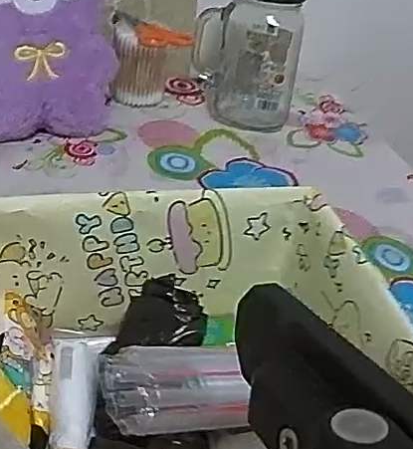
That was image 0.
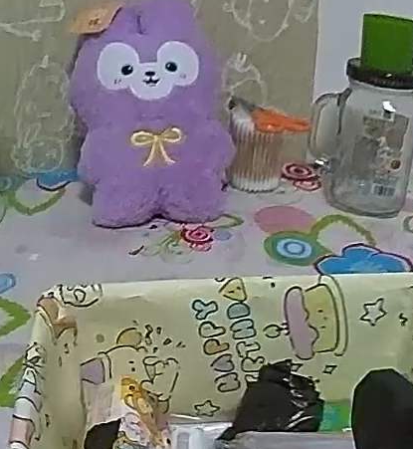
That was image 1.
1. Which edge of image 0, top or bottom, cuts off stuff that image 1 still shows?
Top.
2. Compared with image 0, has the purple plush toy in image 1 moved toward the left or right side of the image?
Right.
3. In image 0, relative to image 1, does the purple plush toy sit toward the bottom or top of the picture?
Top.
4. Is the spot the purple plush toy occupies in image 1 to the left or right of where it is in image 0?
Right.
